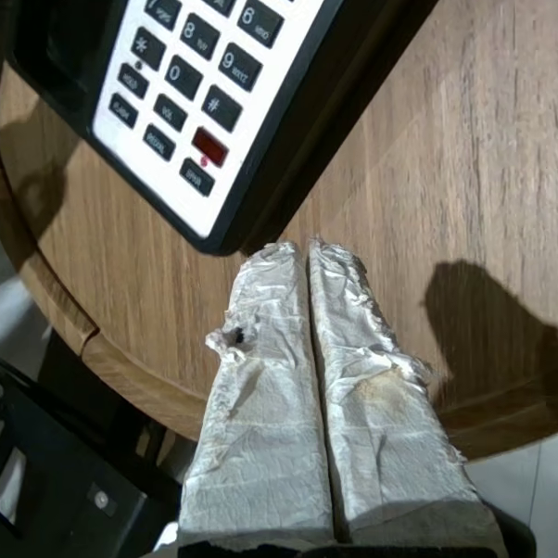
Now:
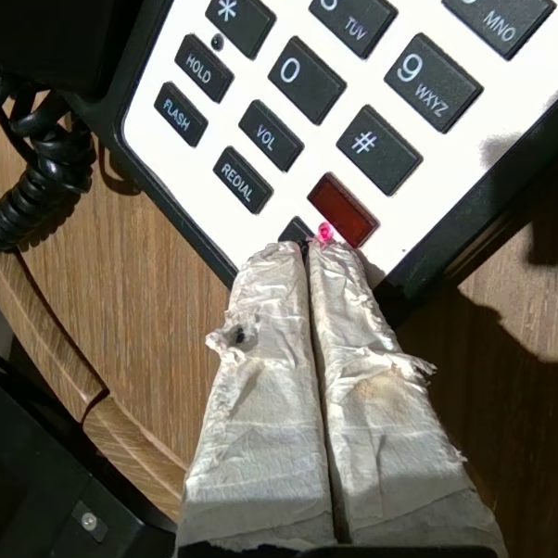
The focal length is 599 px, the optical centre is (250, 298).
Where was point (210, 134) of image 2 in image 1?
[140, 119]
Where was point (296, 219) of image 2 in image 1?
[187, 158]
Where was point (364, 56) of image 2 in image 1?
[208, 58]
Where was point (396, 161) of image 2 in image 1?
[230, 112]
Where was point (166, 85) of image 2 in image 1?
[114, 94]
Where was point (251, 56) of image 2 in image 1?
[156, 69]
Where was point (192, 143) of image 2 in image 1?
[131, 126]
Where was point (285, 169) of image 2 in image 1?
[179, 130]
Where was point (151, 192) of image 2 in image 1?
[111, 163]
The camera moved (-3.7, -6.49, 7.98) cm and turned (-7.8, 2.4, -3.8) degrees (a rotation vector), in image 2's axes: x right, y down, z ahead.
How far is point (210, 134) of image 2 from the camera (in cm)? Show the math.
Same point in image 1: (140, 119)
Lens distortion: small
Without the rotation = (140, 119) rotated by (7.8, -2.4, 3.8) degrees = (123, 15)
Shift in y = 15 − 134 = -119 px
Pixels from centre = 15 − 298 = -283 px
Depth = (focal length × move down − pixels from centre × move ahead) ÷ shift = (599 × (-6.49) − (-283) × 7.98) ÷ (-119) = (-3887.51 − (-2258.34)) ÷ (-119) = -1629.17 ÷ (-119) = 13.7 cm
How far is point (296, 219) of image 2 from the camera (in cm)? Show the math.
Same point in image 1: (187, 158)
Lens distortion: small
Without the rotation = (187, 158) rotated by (7.8, -2.4, 3.8) degrees = (171, 63)
Shift in y = 63 − 219 = -156 px
Pixels from centre = 63 − 298 = -235 px
Depth = (focal length × move down − pixels from centre × move ahead) ÷ shift = (599 × (-6.49) − (-235) × 7.98) ÷ (-156) = (-3887.51 − (-1875.3)) ÷ (-156) = -2012.21 ÷ (-156) = 12.9 cm
